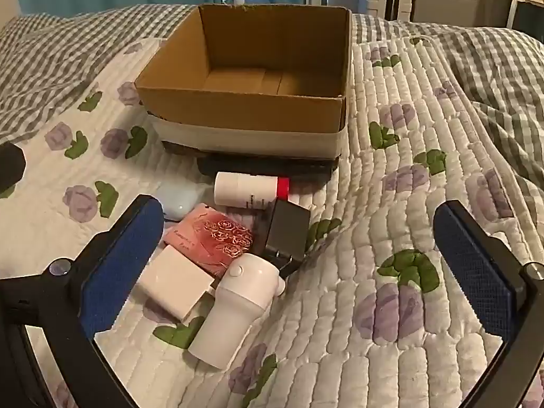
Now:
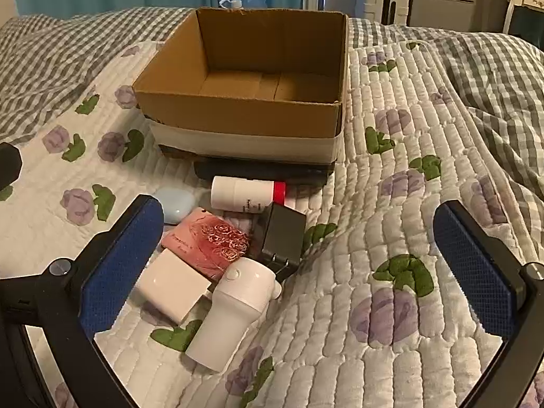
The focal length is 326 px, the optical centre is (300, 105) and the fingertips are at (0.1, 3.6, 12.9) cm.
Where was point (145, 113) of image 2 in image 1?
[148, 110]
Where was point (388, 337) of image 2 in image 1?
[393, 334]
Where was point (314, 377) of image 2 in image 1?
[317, 375]
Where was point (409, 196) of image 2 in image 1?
[414, 190]
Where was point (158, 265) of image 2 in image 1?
[160, 261]
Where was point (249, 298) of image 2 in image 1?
[253, 294]
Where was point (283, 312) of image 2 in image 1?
[286, 309]
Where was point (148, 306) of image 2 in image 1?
[151, 303]
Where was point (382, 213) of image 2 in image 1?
[387, 208]
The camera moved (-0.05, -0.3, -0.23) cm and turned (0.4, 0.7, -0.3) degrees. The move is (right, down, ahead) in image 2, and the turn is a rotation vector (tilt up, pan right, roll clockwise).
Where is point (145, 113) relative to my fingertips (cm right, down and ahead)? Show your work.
Match in image 1: (148, 110)
Lens distortion: too large to triangulate
Depth by eye ≈ 32.6 cm
Right of the camera ≈ -16.8 cm
Down from the camera ≈ 1.0 cm
Offset = (right, down, depth) - fingertips = (-16.8, 1.0, 32.6) - (0.1, 3.6, 12.9) = (-16.9, -2.6, 19.7) cm
Would closing now pinch that exact spot? no
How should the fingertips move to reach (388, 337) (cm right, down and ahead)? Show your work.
Match in image 1: (393, 334)
Lens distortion: too large to triangulate
Depth by eye ≈ 14.0 cm
Right of the camera ≈ 4.8 cm
Down from the camera ≈ 12.8 cm
Offset = (right, down, depth) - fingertips = (4.8, 12.8, 14.0) - (0.1, 3.6, 12.9) = (4.7, 9.2, 1.1) cm
Would closing now pinch that exact spot? no
